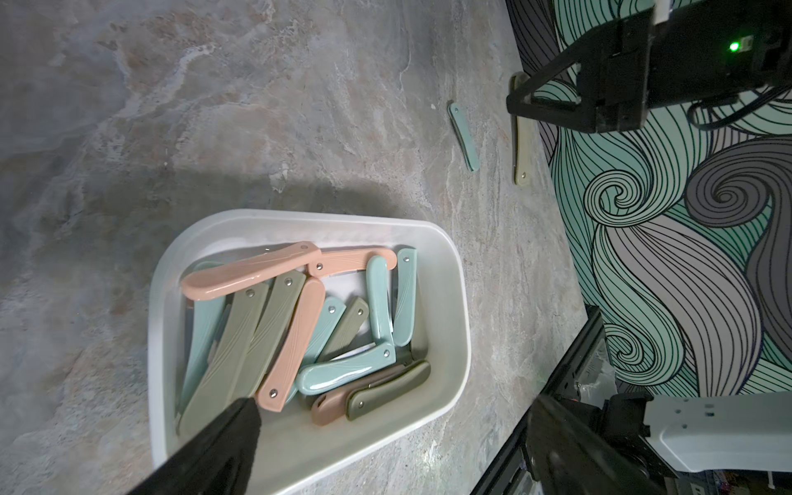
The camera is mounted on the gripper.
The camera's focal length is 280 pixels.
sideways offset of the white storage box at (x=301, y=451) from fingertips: Left by 2.5 inches
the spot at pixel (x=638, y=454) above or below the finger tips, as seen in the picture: Below
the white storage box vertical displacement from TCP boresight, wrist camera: Down by 4.6 inches
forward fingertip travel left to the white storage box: 2.1 inches
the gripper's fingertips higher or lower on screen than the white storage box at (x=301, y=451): Higher
